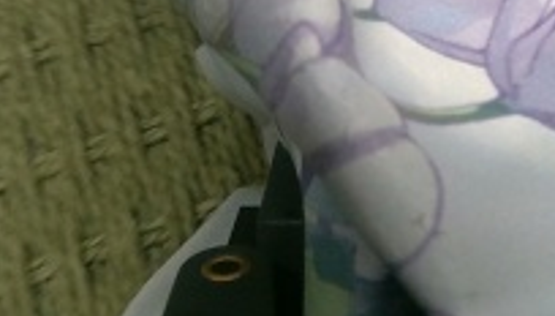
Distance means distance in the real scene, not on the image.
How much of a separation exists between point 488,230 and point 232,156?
84mm

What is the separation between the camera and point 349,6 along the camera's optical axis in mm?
62

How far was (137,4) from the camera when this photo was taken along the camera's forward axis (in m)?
0.143

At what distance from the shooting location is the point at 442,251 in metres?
0.059

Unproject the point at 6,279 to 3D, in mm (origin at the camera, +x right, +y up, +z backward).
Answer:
(-59, -27, -137)

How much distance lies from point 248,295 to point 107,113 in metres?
0.080

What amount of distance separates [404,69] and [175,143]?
0.085 m

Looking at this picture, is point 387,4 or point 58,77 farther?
point 58,77

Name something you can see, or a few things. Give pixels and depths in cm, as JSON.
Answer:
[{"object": "fabric", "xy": [463, 93], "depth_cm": 6.0}]

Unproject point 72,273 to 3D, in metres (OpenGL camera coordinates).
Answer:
(-0.045, -0.026, -0.136)

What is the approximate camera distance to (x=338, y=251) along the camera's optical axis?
0.219ft

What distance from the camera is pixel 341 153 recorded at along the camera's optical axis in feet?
0.196

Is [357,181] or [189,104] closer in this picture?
[357,181]

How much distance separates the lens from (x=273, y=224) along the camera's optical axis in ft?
0.279

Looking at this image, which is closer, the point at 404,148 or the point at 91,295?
the point at 404,148

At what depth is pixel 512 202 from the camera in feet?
0.192

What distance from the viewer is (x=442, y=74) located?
0.061 metres

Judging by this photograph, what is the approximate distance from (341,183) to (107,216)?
8.9 centimetres
